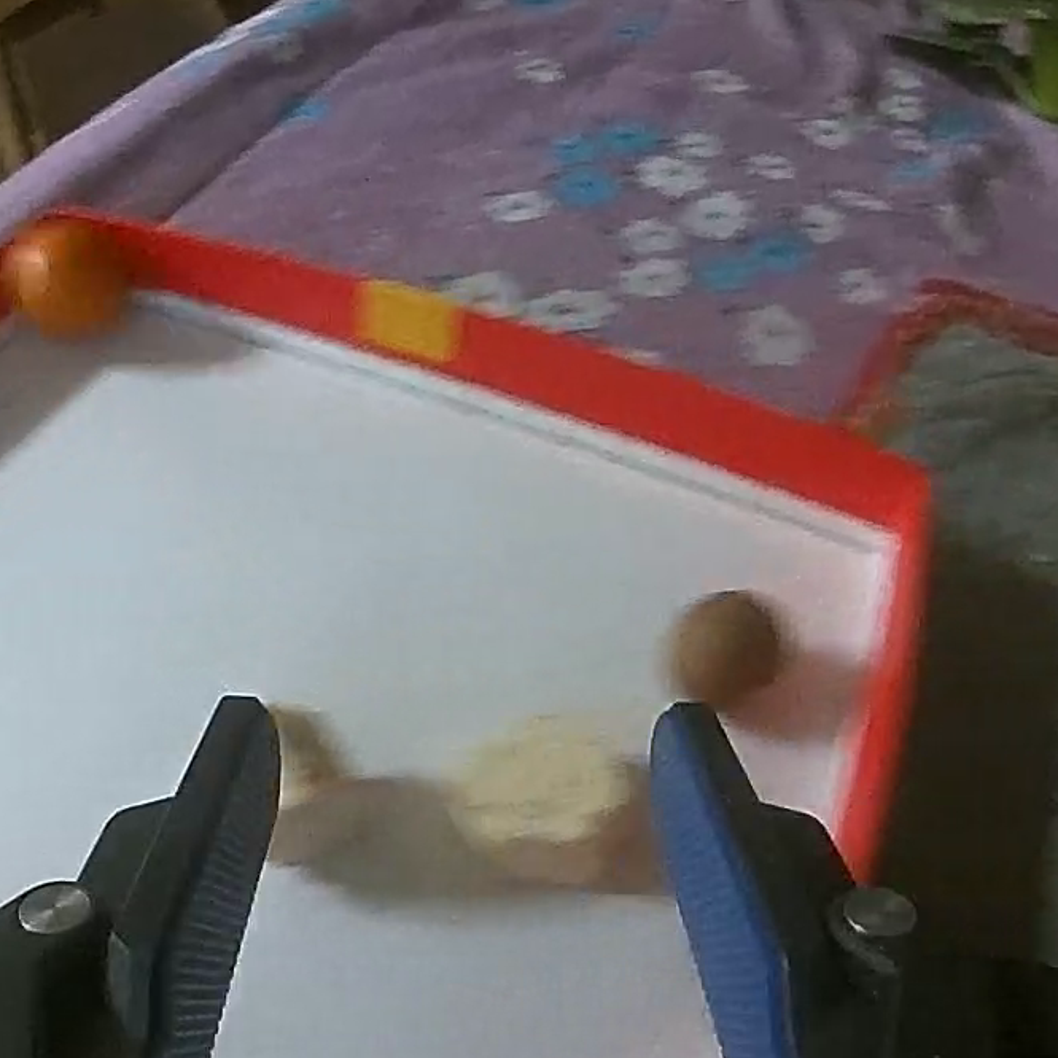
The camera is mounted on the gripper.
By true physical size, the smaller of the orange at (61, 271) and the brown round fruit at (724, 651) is the brown round fruit.
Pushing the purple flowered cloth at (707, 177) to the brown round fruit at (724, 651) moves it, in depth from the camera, closer
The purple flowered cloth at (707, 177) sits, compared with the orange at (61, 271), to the right in the photo.
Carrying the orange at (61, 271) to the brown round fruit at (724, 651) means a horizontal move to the right in the frame.
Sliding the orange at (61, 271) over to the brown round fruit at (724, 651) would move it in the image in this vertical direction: down.
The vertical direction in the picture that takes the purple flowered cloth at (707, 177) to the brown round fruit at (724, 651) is down.
